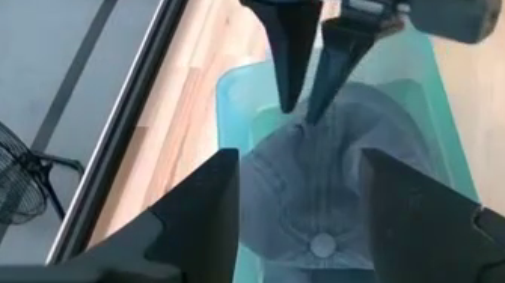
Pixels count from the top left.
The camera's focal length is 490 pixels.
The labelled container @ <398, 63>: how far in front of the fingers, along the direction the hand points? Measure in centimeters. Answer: 34.2 cm.
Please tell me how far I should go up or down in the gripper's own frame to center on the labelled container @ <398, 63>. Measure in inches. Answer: 3.1 in down.
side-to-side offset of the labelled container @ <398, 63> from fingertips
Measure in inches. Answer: 4.7 in right.
